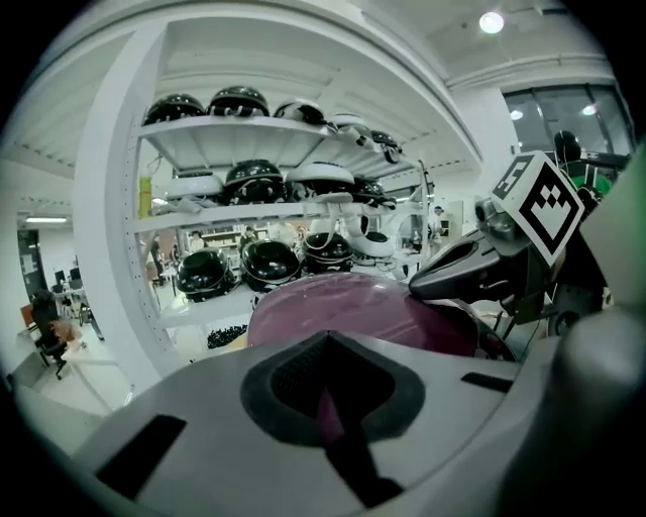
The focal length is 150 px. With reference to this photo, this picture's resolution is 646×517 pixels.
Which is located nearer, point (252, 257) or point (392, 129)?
point (252, 257)

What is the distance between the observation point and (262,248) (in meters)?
0.80

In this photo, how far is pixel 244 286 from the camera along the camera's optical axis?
0.81 metres

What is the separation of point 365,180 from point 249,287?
959 mm

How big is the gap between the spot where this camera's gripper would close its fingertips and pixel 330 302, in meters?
0.06

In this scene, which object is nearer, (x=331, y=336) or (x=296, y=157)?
(x=331, y=336)

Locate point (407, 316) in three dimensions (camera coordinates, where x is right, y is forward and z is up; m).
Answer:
(0.081, 0.135, -0.060)

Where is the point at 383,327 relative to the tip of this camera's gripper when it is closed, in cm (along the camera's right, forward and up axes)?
(4.5, 1.7, -1.3)

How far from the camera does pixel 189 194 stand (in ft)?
1.50

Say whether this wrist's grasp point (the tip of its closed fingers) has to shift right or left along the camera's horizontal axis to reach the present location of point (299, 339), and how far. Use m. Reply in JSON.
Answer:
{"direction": "left", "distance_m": 0.025}

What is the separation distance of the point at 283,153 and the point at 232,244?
15.188 feet

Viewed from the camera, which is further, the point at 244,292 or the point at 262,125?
the point at 244,292

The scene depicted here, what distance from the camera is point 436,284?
13.8 cm

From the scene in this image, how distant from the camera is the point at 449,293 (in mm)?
129

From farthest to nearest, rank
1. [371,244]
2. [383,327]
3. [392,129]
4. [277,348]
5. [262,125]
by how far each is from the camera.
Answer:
[392,129]
[371,244]
[262,125]
[383,327]
[277,348]

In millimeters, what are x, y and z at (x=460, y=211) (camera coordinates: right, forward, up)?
(3229, 2856, 1052)

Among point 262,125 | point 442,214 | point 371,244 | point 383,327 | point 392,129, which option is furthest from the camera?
point 442,214

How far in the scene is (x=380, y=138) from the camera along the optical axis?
899 millimetres

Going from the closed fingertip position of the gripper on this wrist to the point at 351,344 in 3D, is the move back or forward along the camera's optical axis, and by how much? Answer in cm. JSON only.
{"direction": "back", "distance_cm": 2.5}

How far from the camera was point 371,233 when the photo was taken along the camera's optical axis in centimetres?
114.7

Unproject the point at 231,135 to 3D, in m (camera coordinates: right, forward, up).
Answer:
(-0.470, 0.579, 0.604)

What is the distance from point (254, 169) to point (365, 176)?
1352 millimetres

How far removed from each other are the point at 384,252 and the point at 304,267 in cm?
56.4

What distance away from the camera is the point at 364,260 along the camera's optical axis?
42.55 inches

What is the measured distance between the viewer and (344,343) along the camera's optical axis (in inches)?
3.44

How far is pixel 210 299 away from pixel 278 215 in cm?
54.3

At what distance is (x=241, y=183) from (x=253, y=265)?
403mm
